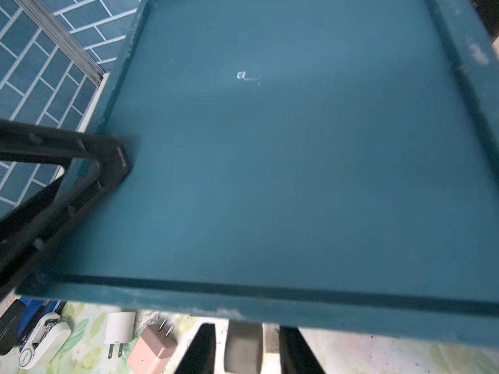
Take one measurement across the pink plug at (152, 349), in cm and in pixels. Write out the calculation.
Physical size ≈ 4.3 cm
Edge pixels: (138, 341), (168, 359)
Apparent size = √((168 − 138)² + (359 − 341)²) = 35 px
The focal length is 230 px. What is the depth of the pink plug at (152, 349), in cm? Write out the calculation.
Distance = focal length × physical size ÷ apparent size = 230 × 4.3 ÷ 35 = 28.3 cm
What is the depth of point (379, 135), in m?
0.08
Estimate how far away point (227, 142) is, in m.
0.10
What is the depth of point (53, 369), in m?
0.33
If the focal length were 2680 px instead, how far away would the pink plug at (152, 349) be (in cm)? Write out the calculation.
Distance = focal length × physical size ÷ apparent size = 2680 × 4.3 ÷ 35 = 329.3 cm
